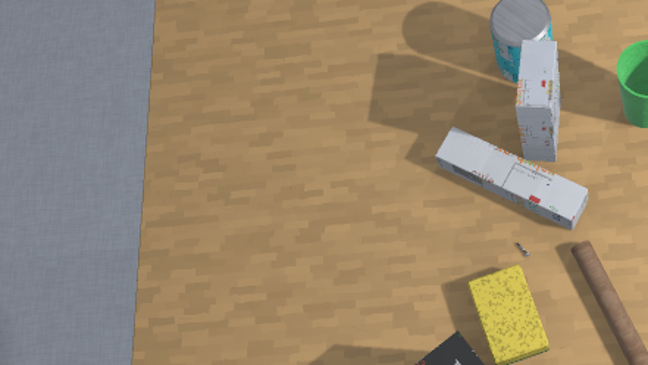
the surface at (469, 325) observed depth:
46 inches.
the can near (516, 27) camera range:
46 inches.
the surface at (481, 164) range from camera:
47 inches.
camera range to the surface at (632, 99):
44 inches.
